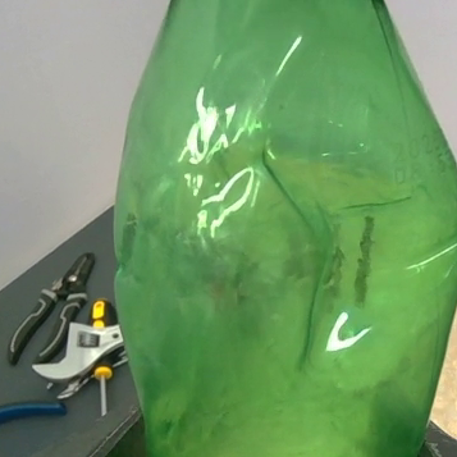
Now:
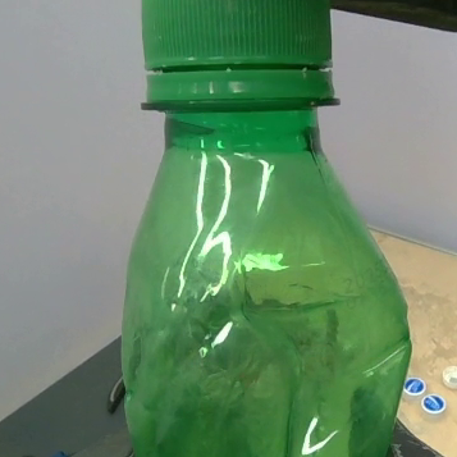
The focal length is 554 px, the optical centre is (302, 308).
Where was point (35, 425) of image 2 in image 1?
out of view
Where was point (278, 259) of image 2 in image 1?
moved
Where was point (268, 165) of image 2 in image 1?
moved
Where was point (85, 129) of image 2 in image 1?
out of view
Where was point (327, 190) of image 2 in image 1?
moved
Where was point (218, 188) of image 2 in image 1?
moved
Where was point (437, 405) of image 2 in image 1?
hidden
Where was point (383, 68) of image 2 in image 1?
out of view
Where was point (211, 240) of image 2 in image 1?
moved
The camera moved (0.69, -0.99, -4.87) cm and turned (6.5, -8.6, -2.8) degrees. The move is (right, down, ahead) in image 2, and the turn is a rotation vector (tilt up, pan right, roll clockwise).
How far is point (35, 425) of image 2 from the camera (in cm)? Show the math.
In image 1: out of view, so can't triangulate
Depth by eye ≈ 65.6 cm
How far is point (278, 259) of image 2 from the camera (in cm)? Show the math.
In image 1: it moved, so can't triangulate
Depth by eye ≈ 8.9 cm
